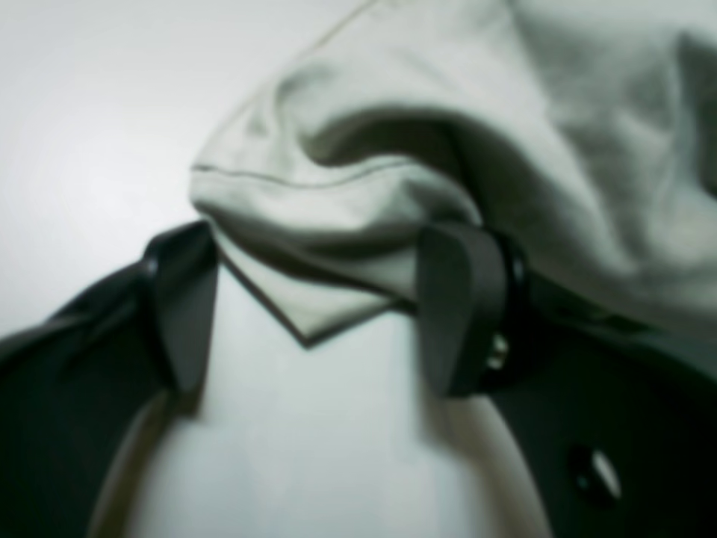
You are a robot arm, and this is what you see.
- Depth-wise, the spot at x=124, y=316 or the spot at x=128, y=223: which comes first?
= spot at x=124, y=316
- If you stretched a string from the spot at x=346, y=137 straight to the spot at x=189, y=212, how long would it be? (in cm) Leave out the unit.
= 5.1
- Say the depth of the spot at x=189, y=212. (in cm) Leave out the unit.
= 11.5
- Please give distance of the spot at x=555, y=364 from the spot at x=128, y=223. (in cm) Leave out the unit.
= 11.0
- What's the distance to the spot at x=555, y=364 from the camera position? (in cm) Leave out the unit.
= 7.4
- Determine the distance from the spot at x=124, y=316 to the spot at x=185, y=338. (in cm) Leave out the unit.
= 1.7
- Which is closest to the camera between the spot at x=185, y=338 and the spot at x=272, y=44?
= spot at x=185, y=338
- What is the distance between the camera and the spot at x=346, y=137? (in cm) Leave out the unit.
= 10.5
